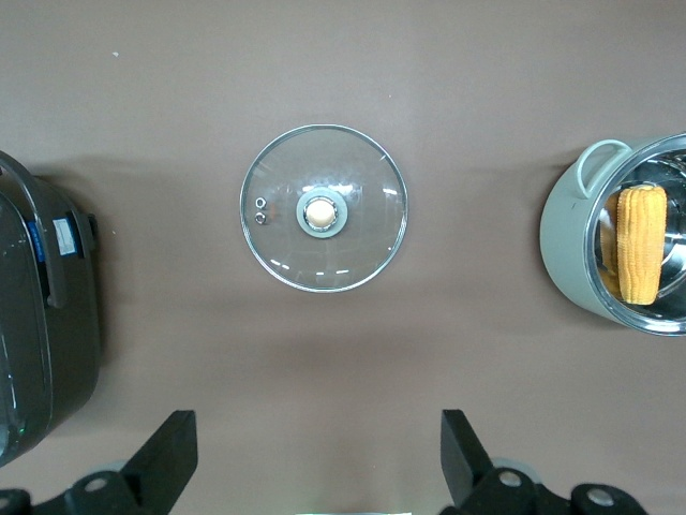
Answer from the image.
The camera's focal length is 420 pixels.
[request] Approaching the lid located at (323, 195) to sweep it apart from the corn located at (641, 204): come at it from the right or left, in camera terms? Answer in JSON.
[reply] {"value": "right"}
[request] Of the left or right border of the picture, which does the corn sit nearer to? Answer in JSON.
[reply] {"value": "right"}
